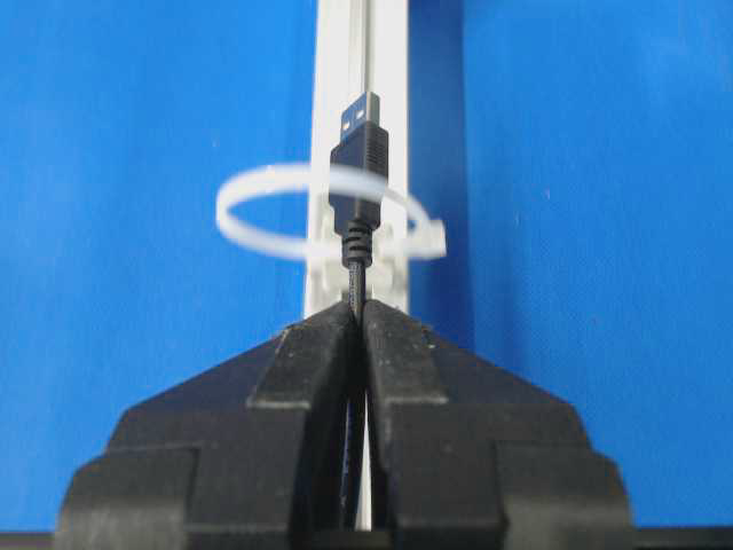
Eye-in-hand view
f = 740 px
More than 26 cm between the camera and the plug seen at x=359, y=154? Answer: No.
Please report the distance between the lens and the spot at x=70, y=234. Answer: The depth is 9.5 in.
